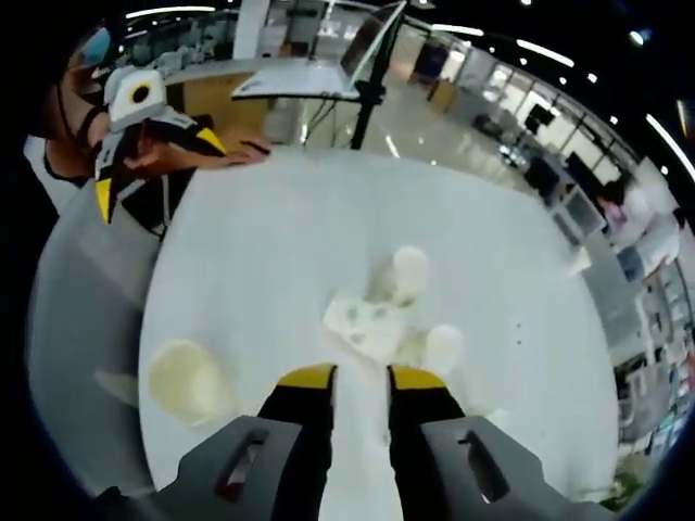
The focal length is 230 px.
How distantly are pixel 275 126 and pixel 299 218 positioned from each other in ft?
5.971

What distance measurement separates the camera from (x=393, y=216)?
417 millimetres

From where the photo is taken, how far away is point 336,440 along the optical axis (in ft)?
0.655

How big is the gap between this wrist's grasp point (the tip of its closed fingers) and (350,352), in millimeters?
146

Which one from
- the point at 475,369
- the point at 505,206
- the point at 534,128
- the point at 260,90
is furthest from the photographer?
the point at 534,128

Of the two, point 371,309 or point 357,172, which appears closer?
point 371,309

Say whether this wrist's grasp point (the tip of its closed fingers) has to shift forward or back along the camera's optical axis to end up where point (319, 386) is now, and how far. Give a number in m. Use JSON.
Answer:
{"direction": "back", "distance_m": 0.040}

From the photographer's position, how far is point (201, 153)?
199mm

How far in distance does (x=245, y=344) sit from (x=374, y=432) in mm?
180

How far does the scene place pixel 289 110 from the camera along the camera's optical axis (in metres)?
1.679

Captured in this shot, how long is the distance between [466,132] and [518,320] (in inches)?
186.12

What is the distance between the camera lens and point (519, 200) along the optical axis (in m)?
0.682

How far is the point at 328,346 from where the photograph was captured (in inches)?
10.28

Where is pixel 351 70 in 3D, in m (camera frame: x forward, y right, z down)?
(0.361, -0.017, -0.415)

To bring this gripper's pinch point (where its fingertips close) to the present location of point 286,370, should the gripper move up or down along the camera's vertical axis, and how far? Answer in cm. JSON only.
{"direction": "down", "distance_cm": 6.4}

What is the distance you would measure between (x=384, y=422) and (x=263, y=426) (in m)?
0.221

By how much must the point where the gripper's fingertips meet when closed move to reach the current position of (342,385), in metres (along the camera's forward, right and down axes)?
(0.111, -0.030, 0.083)

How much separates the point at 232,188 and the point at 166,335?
0.280 m

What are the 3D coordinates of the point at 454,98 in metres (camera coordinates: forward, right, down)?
(3.452, 1.910, -3.347)

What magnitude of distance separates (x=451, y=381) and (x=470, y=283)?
0.180 metres

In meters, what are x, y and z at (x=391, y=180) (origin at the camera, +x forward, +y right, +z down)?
(0.486, 0.072, -0.187)

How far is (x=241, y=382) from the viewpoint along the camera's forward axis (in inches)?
8.23

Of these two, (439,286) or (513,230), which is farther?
(513,230)

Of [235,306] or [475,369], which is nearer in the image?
[235,306]

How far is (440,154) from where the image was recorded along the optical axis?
268.5 centimetres

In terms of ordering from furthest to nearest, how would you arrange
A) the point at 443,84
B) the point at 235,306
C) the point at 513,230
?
the point at 443,84, the point at 513,230, the point at 235,306

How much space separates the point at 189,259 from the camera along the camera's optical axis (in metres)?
0.268
